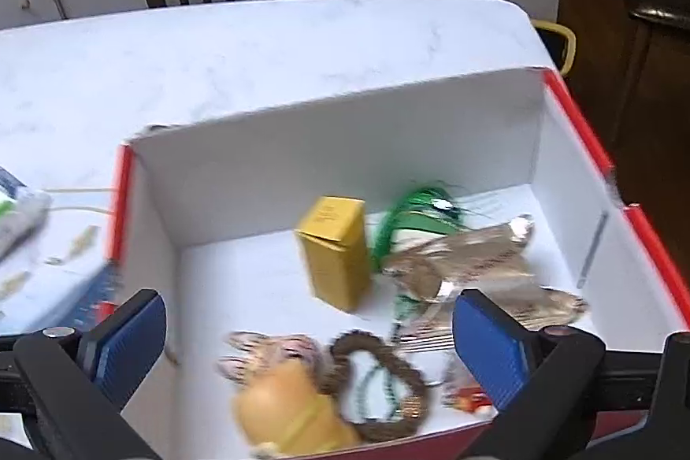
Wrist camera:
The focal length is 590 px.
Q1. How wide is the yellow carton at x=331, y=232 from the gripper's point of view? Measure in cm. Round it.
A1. 4 cm.

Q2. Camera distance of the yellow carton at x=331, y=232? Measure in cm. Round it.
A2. 33 cm.

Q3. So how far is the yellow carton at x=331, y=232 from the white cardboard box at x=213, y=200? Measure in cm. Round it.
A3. 11 cm.

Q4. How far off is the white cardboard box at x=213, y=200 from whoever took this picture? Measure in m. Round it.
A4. 0.40 m.

